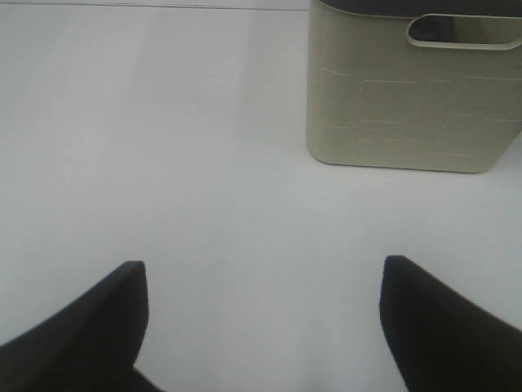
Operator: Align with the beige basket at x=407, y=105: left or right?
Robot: right
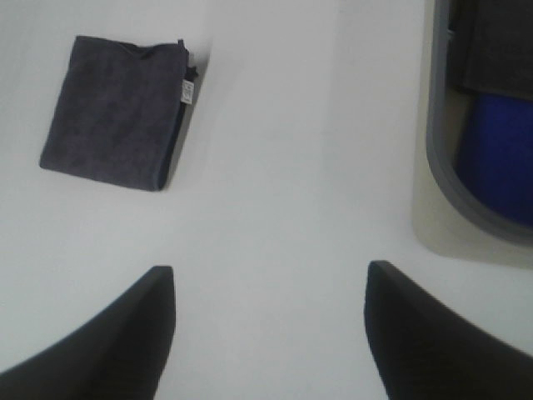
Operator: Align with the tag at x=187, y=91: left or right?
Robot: left
